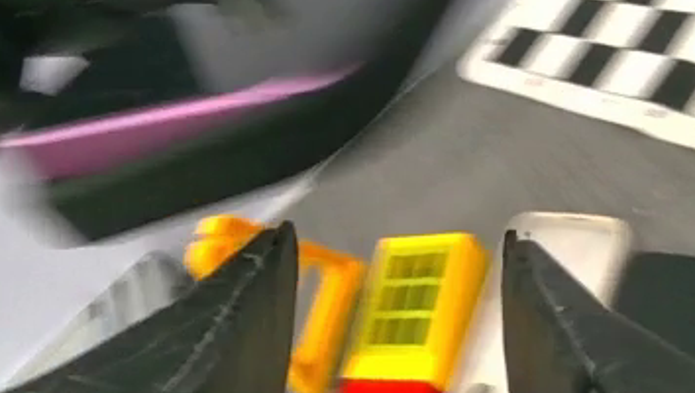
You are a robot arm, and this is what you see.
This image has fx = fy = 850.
**Question:** Camera-to-point at (619, 50) range? Answer in metres. Roughly is fine.
**Answer:** 0.57

**Question:** How far from the camera would you say the point at (83, 366) is? Answer in metres. Roughly is fine.
**Answer:** 0.09

**Question:** Verify: the point at (648, 392) has smaller depth from the camera than the point at (654, 48).
**Answer:** Yes

**Question:** Compute the depth of the point at (326, 380) in camera coordinates. Answer in metres. Roughly is fine.
**Answer:** 0.55

**Question:** What's the camera depth reading for the point at (417, 315)? Answer in metres. Roughly is fine.
**Answer:** 0.51

